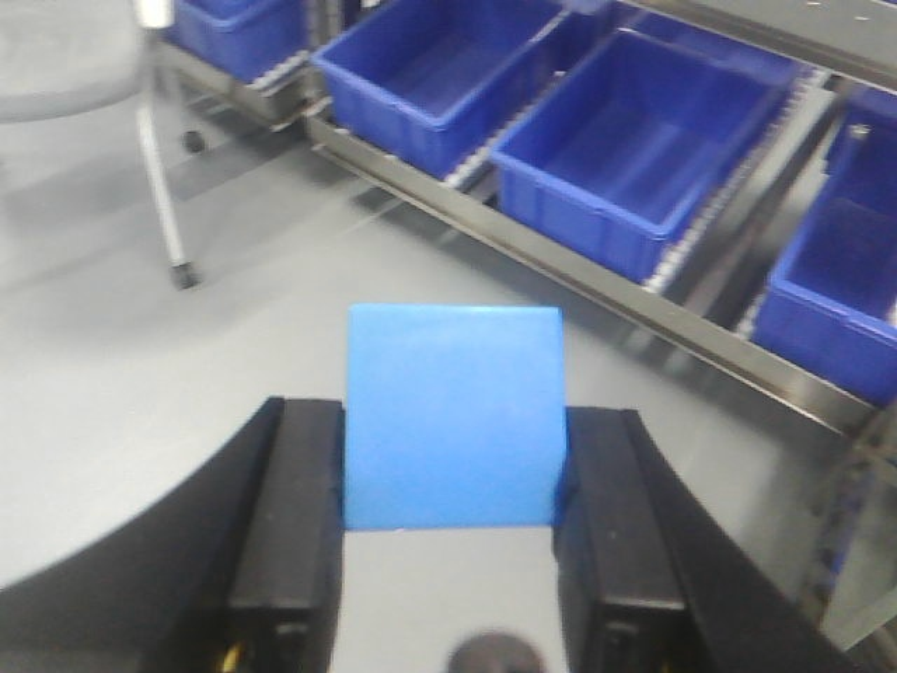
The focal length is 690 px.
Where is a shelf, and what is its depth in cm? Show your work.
Location: (603, 293)
Edge pixels: (311, 135), (859, 424)
Size in the image = √((859 - 311)² + (424 - 135)²) = 620 px
True size ≈ 118.2 cm
Depth = focal length · true size / size in the image = 690 · 118.2 / 620 = 131.5 cm
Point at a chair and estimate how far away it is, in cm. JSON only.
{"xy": [84, 72], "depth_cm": 116.4}
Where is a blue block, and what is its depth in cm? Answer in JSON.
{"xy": [452, 415], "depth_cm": 12.0}
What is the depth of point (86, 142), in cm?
173.9
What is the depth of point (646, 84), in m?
1.416
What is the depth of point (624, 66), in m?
1.419
